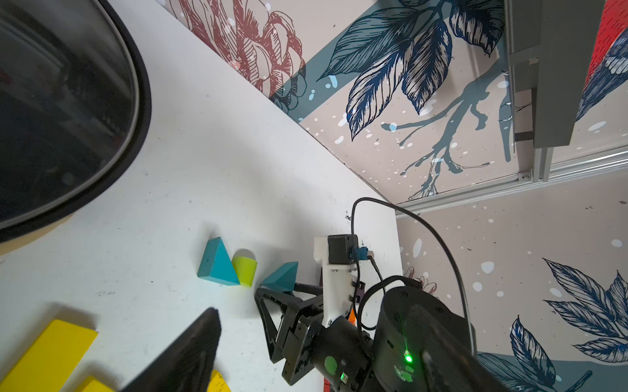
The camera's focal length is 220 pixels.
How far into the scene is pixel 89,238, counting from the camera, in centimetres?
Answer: 19.1
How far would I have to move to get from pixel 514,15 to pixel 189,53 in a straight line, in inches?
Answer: 14.9
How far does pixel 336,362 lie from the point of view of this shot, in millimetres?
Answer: 219
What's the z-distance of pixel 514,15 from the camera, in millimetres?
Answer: 196
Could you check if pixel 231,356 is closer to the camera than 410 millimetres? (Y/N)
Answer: Y
